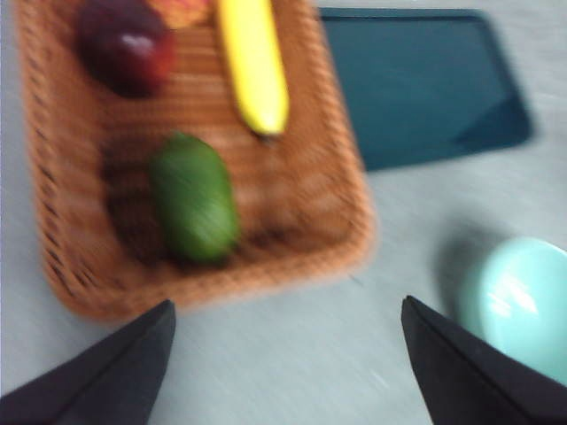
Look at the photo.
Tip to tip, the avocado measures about 3.4 inches.
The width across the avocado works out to 1.9 inches.
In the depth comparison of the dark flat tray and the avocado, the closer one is the avocado.
